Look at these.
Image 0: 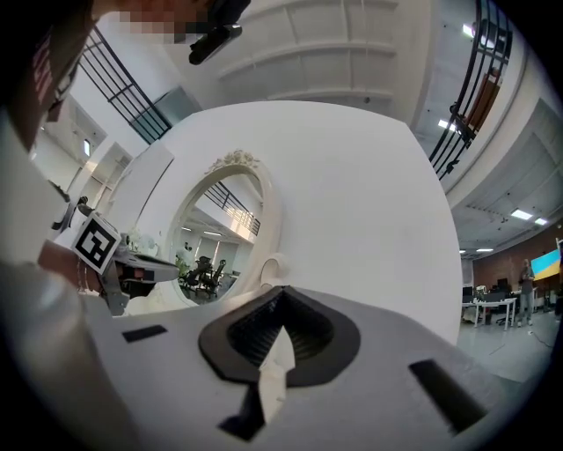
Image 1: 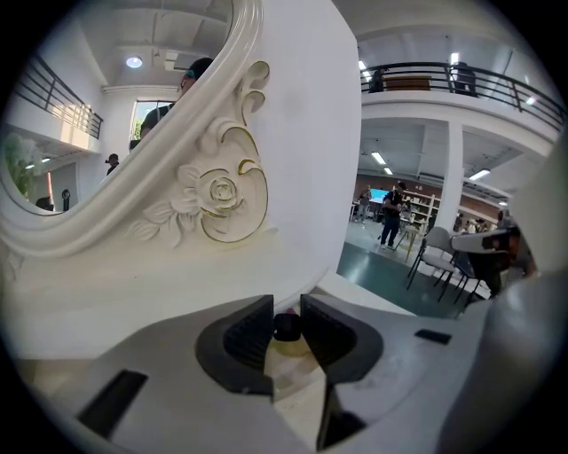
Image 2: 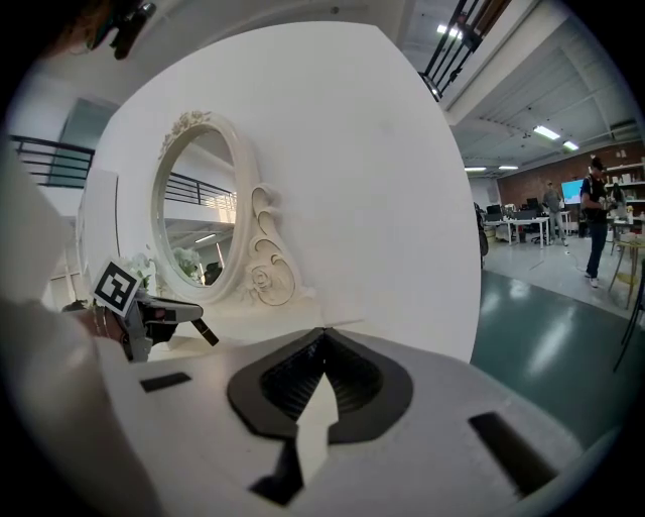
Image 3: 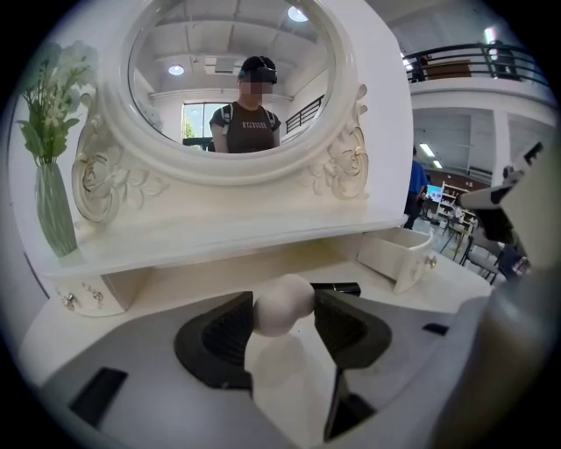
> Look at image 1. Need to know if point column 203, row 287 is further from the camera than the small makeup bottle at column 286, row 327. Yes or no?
Yes
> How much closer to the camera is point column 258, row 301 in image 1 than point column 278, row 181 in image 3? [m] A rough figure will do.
0.15m
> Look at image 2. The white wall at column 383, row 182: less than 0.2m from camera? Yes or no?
No
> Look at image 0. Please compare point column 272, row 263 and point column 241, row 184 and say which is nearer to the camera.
Point column 272, row 263
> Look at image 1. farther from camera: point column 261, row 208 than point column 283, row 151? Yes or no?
No
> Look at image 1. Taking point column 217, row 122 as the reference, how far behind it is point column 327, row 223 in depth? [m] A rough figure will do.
0.37m
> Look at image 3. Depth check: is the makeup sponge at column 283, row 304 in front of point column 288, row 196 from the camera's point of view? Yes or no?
Yes
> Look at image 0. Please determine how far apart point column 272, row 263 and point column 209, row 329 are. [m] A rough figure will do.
0.28m
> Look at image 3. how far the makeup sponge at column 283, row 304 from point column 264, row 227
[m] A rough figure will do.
0.10m
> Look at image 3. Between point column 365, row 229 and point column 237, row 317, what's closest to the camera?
Point column 237, row 317
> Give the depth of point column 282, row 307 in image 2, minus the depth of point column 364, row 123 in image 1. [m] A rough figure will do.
-1.72m
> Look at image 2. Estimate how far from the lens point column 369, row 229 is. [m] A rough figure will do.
0.39m
